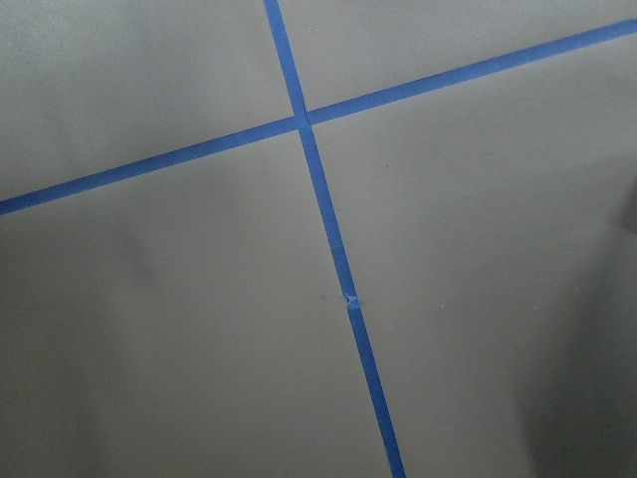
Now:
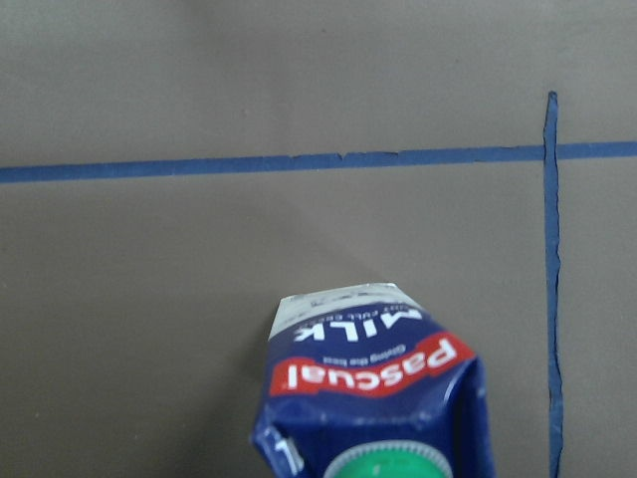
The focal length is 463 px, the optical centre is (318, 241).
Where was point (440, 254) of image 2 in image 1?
out of view
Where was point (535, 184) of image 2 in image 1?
out of view
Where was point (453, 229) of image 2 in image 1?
out of view
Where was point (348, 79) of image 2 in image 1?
out of view
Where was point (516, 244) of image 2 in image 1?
out of view
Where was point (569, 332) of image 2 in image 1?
out of view
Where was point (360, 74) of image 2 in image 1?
out of view
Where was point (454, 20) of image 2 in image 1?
out of view
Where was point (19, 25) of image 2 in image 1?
out of view
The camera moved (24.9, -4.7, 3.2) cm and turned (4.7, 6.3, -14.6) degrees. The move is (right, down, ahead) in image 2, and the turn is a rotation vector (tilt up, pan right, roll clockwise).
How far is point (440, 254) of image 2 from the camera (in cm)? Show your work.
Match in image 1: out of view, so can't triangulate
Depth ~ 31.3 cm
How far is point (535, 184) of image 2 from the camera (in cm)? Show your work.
Match in image 1: out of view, so can't triangulate
Depth ~ 31.4 cm
